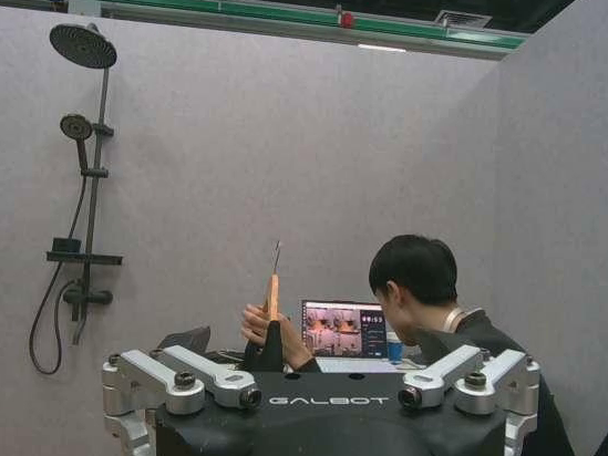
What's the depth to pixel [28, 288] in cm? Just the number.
181
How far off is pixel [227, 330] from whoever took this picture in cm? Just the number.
190
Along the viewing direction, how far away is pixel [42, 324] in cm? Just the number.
181
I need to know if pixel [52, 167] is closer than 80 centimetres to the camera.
no
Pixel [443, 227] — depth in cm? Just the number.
206
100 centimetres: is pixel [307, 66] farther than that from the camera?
yes
